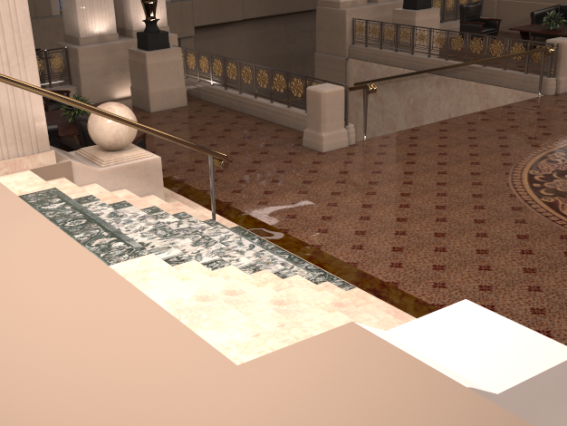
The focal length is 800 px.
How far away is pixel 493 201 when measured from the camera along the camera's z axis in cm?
891

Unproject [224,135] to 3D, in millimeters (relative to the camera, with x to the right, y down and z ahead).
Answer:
(-876, -1126, 11805)

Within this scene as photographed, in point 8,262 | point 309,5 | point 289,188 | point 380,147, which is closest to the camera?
point 8,262

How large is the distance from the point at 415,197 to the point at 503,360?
4.91 meters

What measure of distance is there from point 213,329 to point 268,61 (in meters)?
21.2

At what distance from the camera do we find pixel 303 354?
13.4 feet

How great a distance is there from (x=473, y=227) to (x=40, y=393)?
545 centimetres

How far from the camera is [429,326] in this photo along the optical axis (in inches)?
184

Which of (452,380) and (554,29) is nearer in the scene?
(452,380)

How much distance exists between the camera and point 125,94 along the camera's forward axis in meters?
14.4

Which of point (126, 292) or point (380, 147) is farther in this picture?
point (380, 147)

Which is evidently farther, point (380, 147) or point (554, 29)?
point (554, 29)

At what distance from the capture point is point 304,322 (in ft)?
16.3

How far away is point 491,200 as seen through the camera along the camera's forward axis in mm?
8935

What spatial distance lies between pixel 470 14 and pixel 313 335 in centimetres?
1477

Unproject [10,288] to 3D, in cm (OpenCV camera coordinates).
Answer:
(-172, 47, 491)

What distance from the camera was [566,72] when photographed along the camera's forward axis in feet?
44.2

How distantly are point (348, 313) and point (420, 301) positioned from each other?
1.32 meters

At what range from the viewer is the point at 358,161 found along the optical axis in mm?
10406

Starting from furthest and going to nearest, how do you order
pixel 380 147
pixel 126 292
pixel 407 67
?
pixel 407 67 → pixel 380 147 → pixel 126 292

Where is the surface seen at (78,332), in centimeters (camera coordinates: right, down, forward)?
(-115, 66, 437)

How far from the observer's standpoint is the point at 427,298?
677 cm

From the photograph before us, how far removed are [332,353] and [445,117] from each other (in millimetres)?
11786
